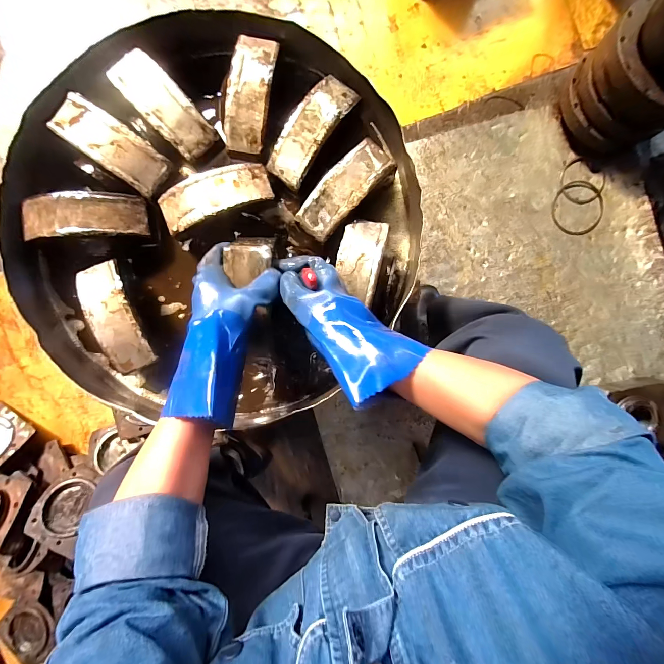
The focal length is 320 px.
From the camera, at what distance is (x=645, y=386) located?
2.444 feet

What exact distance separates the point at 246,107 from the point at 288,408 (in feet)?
1.452

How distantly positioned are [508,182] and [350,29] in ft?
1.948

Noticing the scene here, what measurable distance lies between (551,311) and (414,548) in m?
0.826

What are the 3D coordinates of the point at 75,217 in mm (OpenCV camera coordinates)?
(-351, -156, 432)

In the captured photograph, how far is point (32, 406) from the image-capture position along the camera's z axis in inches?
32.95

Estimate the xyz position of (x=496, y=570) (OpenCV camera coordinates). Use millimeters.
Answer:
(98, 144, 188)

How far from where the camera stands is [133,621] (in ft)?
0.720

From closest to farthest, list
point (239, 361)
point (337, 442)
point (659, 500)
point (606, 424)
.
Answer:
point (659, 500)
point (606, 424)
point (239, 361)
point (337, 442)

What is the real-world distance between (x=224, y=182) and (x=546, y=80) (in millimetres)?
919

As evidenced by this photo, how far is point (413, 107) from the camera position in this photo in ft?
2.825

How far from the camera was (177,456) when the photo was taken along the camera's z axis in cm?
31.3

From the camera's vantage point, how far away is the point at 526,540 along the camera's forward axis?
0.196 meters

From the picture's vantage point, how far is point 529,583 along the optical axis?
0.179m

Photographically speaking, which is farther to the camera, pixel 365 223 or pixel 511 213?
pixel 511 213

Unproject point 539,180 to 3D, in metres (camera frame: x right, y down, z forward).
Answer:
(0.537, -0.391, 0.829)

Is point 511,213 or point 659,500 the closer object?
point 659,500

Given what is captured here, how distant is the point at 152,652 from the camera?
0.681 ft

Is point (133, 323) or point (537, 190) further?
point (537, 190)

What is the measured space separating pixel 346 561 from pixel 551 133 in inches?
41.55

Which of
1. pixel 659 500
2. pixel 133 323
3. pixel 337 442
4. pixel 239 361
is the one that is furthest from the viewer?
pixel 337 442

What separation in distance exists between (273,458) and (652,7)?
1288 millimetres

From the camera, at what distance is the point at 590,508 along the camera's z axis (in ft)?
0.634
